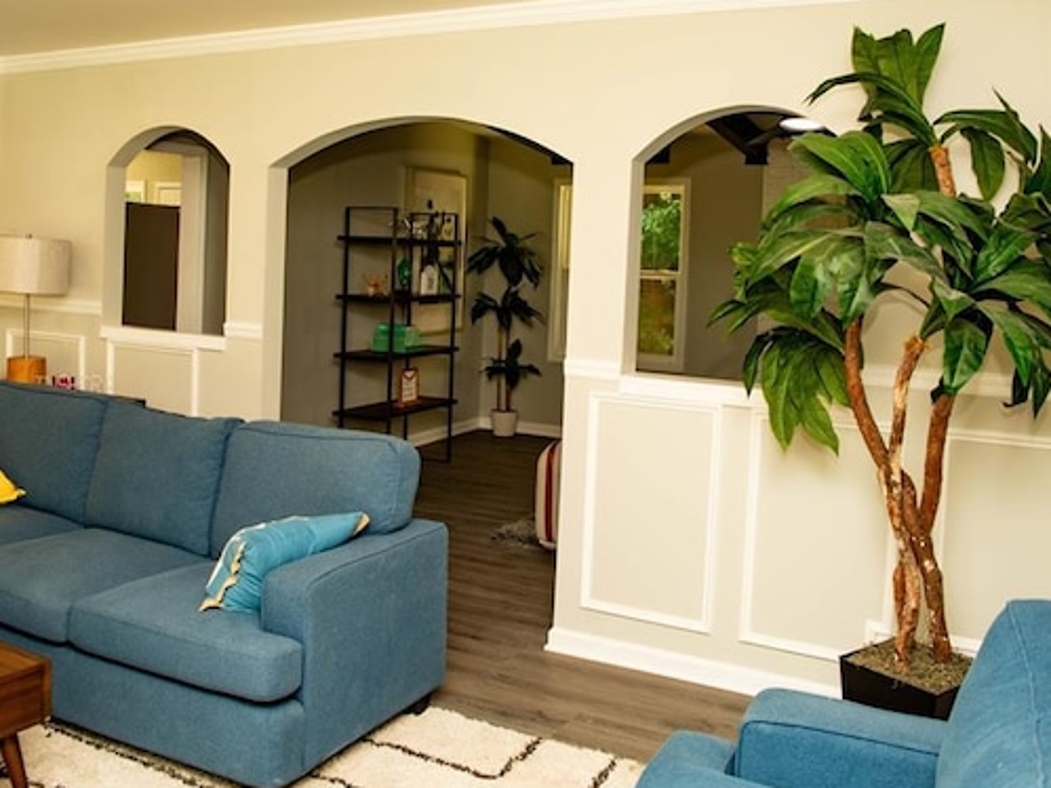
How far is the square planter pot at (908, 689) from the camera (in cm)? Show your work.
Opposite edges: (838, 662), (958, 689)
Physical size ~ 34.1 cm
Size in the image = sqrt((958 - 838)**2 + (689 - 662)**2) = 123 px
Focal length ~ 1120 px
Distance = focal length * physical size / size in the image = 1120 * 34.1 / 123 = 310.5 cm
